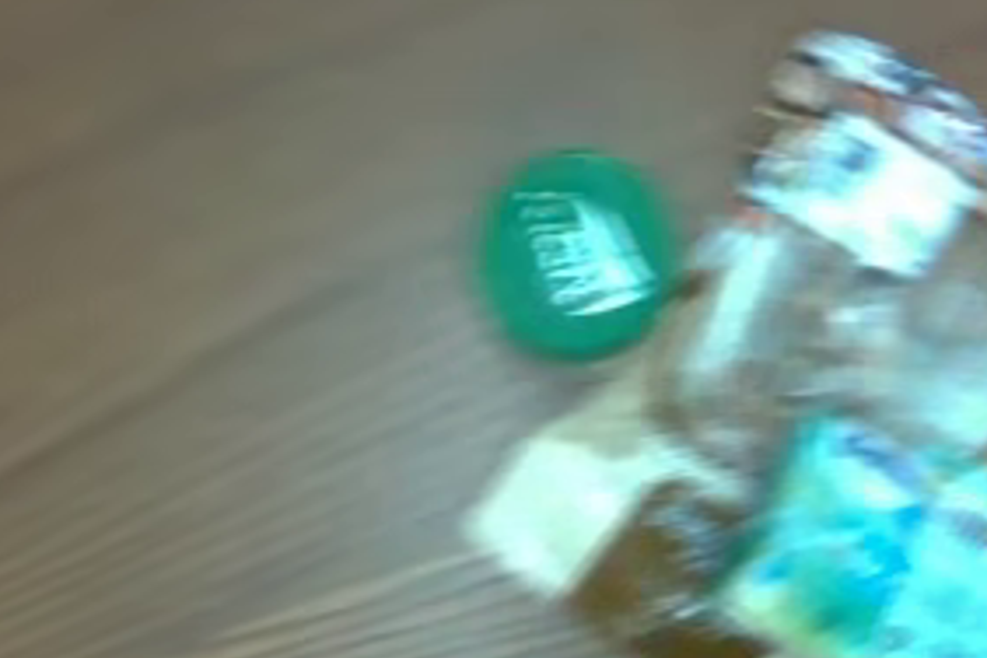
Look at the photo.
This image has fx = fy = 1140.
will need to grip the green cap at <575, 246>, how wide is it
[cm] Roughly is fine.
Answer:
around 6 cm
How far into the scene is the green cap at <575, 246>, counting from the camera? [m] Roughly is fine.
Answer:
around 0.35 m
